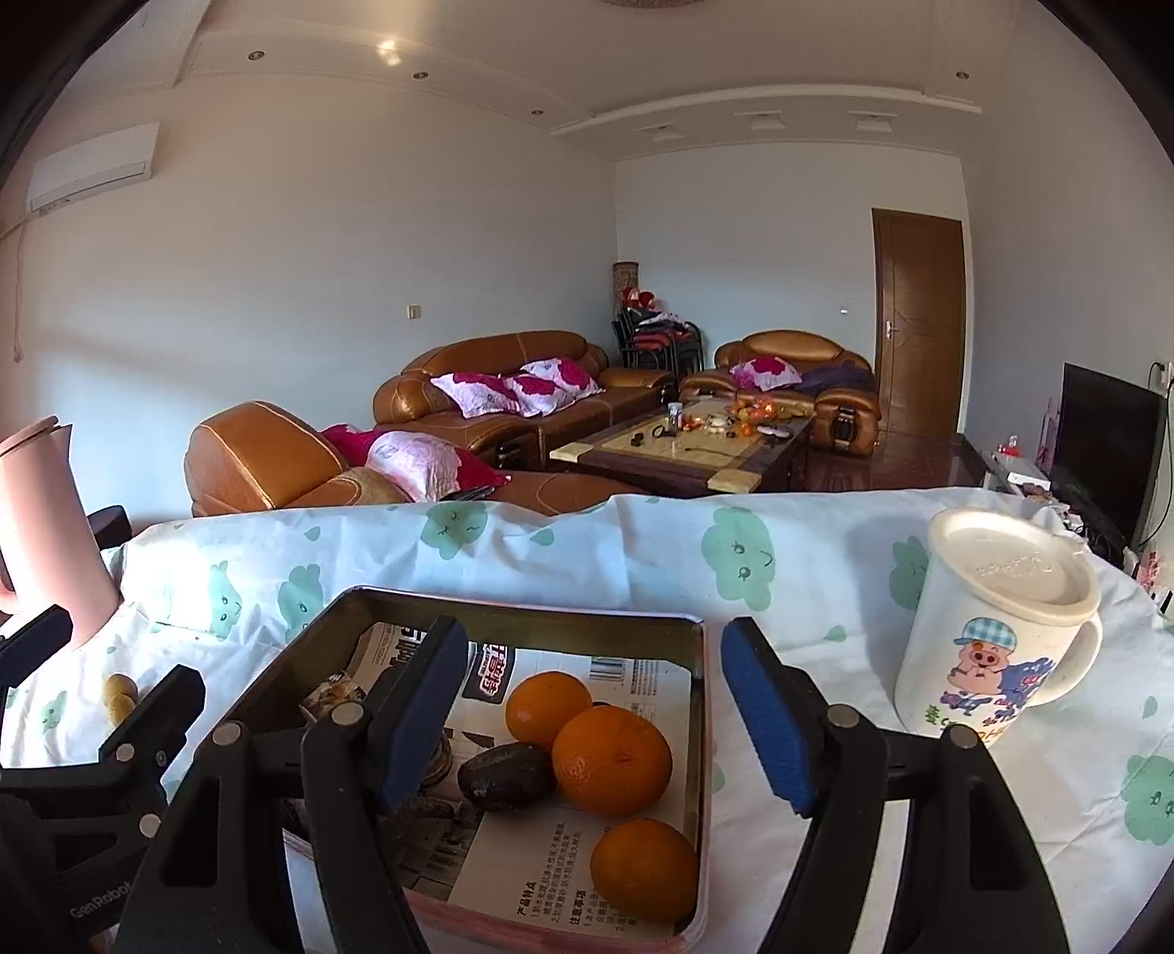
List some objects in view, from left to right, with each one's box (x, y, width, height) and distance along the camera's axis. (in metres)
brown leather sofa: [184, 401, 455, 116], 0.958 m
metal tray: [226, 587, 486, 367], 0.210 m
pink floral pillow: [322, 425, 187, 77], 1.278 m
brown leather sofa: [373, 330, 303, 139], 2.312 m
pink floral pillow: [431, 373, 92, 46], 2.302 m
pink floral pillow: [503, 374, 75, 44], 2.601 m
orange fruit: [505, 671, 87, 80], 0.177 m
pink floral pillow: [521, 357, 83, 41], 2.992 m
wooden coffee table: [550, 398, 264, 100], 1.509 m
orange fruit: [552, 705, 120, 113], 0.139 m
orange fruit: [590, 818, 109, 105], 0.103 m
brown leather sofa: [680, 330, 201, 126], 2.739 m
pink floral pillow: [729, 356, 73, 35], 3.161 m
brown wooden door: [873, 209, 93, 229], 2.750 m

